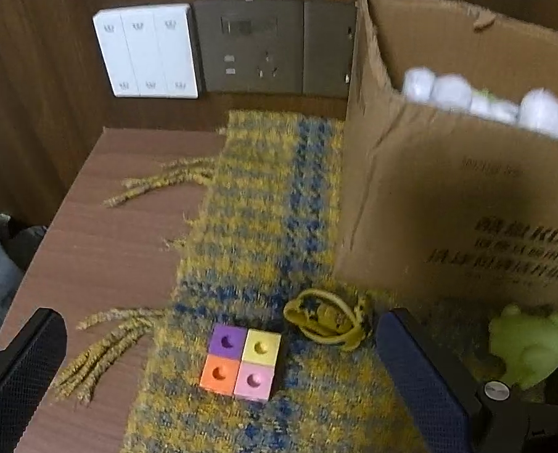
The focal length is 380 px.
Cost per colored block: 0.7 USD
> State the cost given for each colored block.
0.7 USD
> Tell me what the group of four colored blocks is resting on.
the yellow and blue woven cloth
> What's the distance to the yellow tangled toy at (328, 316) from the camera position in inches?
9.7 inches
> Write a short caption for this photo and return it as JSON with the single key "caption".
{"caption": "A robot gripper's view of small colorful objects on a woven cloth beside a carton"}
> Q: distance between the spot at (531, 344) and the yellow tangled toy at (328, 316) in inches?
6.0 inches
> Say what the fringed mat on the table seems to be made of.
It seems to be made of woven fabric or yarn.
